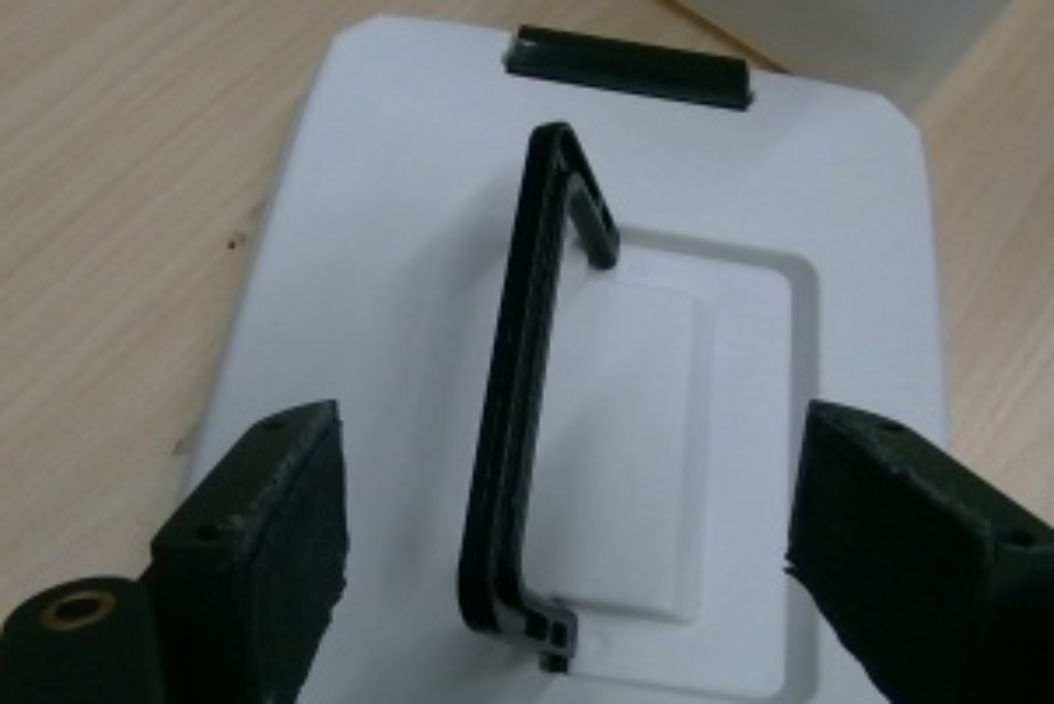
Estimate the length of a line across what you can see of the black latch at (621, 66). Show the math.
True span ~ 6.7 cm
Edges: (510, 49), (746, 85)
Span in pixels = sqrt((746 - 510)**2 + (85 - 49)**2) = 239 px
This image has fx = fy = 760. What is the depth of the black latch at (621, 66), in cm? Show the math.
Distance from the camera = focal length * true span / span in pixels = 760 * 6.7 / 239 = 21.3 cm
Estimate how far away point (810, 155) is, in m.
0.21
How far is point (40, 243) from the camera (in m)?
0.22
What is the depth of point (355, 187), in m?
0.20
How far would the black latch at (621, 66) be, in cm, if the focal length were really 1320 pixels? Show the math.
Distance from the camera = focal length * true span / span in pixels = 1320 * 6.7 / 239 = 37.0 cm
